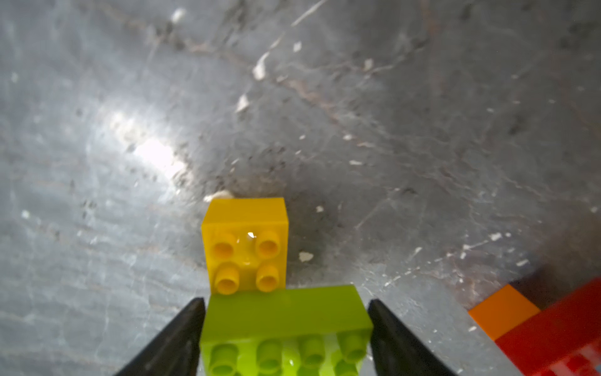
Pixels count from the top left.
### What depth does the camera see the yellow brick at column 245, row 225 at?
[A] 0.04 metres
[B] 0.08 metres
[C] 0.15 metres
B

### how far left-right is the orange brick at column 505, row 310 relative to the hand
[A] 0.14 metres to the left
[B] 0.14 metres to the right
B

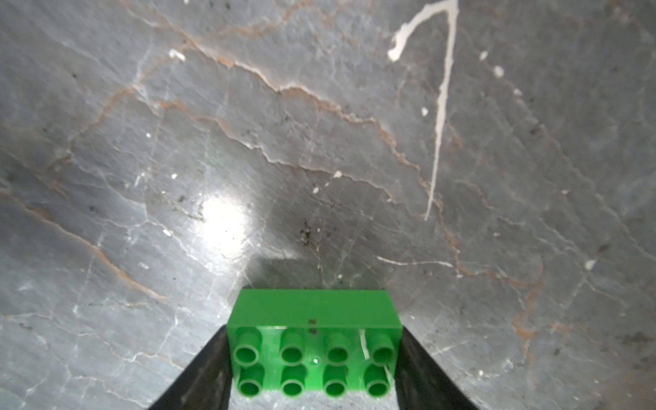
### What depth does the camera see the green brick at column 301, row 336 at?
[A] 0.16 metres
[B] 0.33 metres
[C] 0.66 metres
[D] 0.08 metres
D

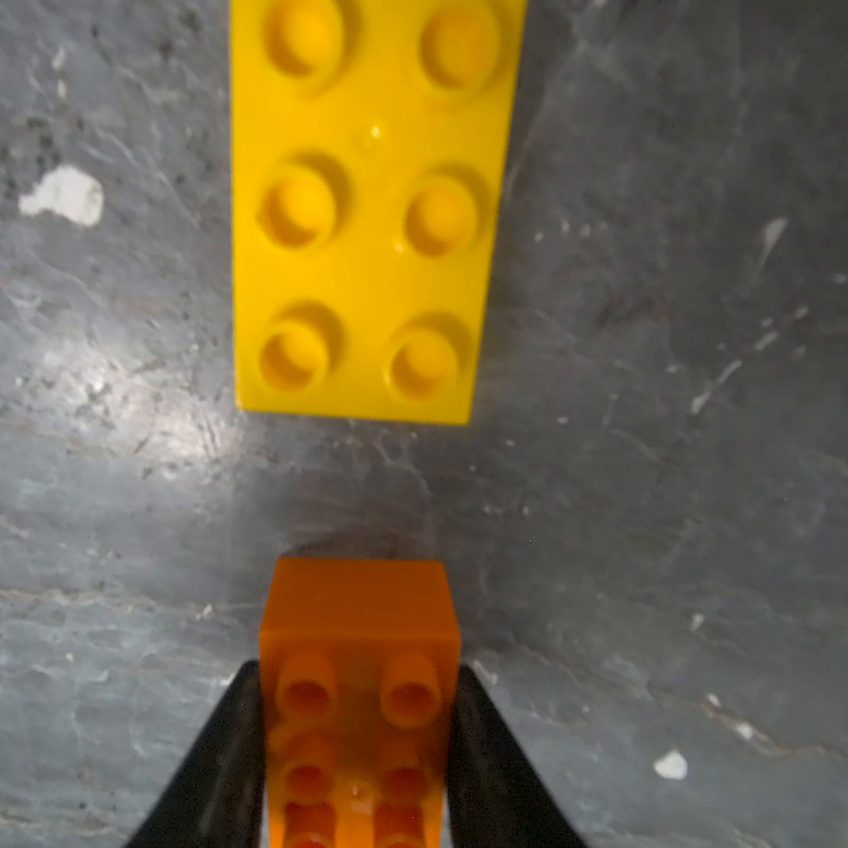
### What depth does the camera see the orange brick at column 361, row 628 at?
[A] 0.08 metres
[B] 0.17 metres
A

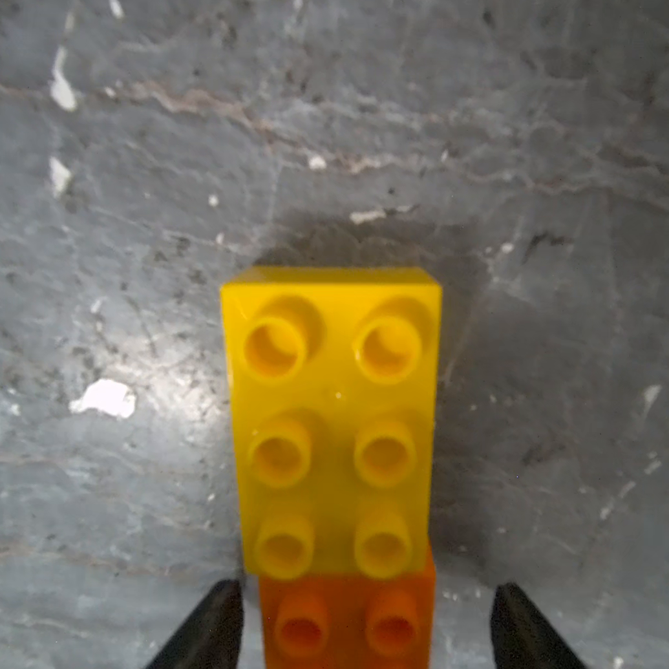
### What depth does the camera see the orange brick at column 346, row 627 at?
[A] 0.02 metres
[B] 0.08 metres
[C] 0.04 metres
[D] 0.17 metres
B

